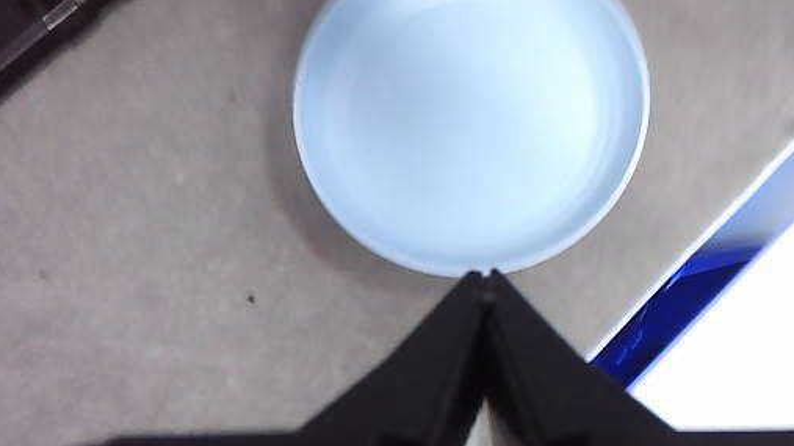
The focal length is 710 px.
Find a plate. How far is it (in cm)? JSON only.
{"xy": [473, 77], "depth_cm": 42.1}
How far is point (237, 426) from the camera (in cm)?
38.2
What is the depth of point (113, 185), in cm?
42.3
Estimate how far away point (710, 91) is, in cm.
41.6
